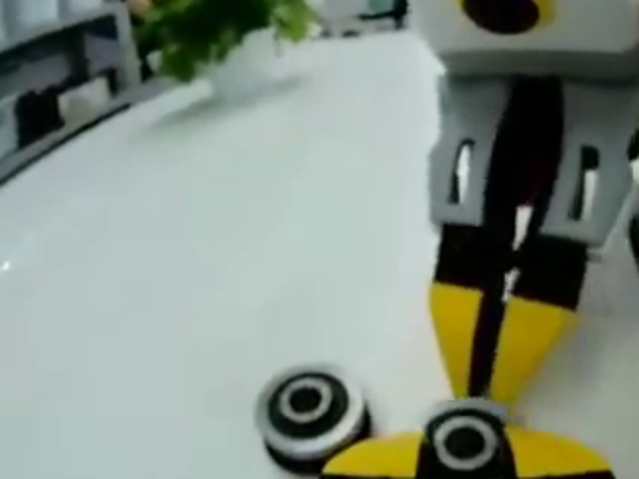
3D distance between the point at x=468, y=349 and the wheel seen at x=462, y=444: 3.4 cm
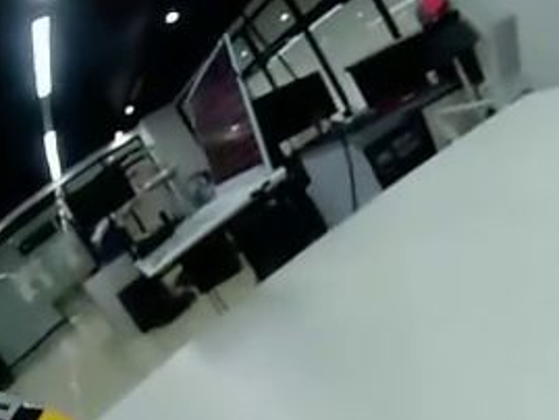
3D distance between the point at x=196, y=277 and the point at x=273, y=362: 344.7 cm
